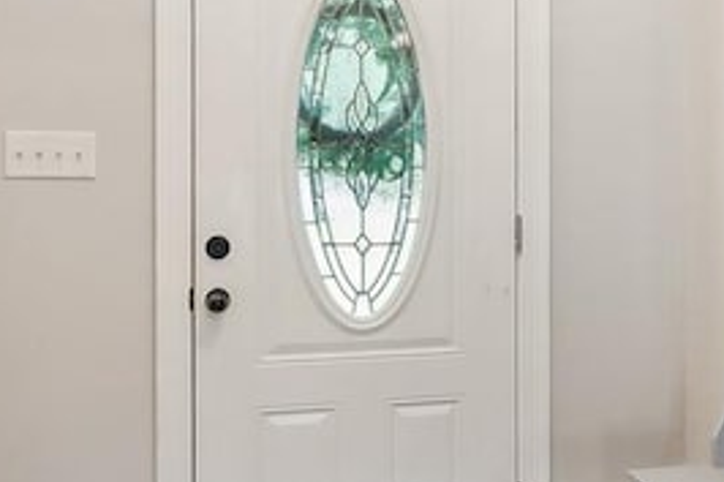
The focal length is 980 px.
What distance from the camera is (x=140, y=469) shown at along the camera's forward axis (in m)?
2.63

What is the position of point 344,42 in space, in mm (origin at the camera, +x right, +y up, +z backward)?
(-46, 546, -2655)

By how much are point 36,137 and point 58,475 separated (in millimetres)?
854

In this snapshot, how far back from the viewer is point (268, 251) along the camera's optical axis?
8.65ft

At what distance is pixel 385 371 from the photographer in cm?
273

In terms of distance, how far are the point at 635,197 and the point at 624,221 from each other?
81 mm

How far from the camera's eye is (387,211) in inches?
107

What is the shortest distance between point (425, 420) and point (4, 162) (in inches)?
51.3

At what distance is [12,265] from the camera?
8.29ft

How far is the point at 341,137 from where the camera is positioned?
2.67 meters

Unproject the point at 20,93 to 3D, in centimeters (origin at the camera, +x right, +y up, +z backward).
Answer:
(-85, 37, -249)

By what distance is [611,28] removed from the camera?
9.13ft

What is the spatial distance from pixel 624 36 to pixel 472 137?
0.56 meters

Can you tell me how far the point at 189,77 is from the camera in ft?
8.37

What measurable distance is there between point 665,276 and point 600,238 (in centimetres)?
25

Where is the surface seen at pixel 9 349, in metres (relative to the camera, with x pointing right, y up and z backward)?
(-0.87, -0.27, -2.54)

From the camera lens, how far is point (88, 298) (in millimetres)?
2567
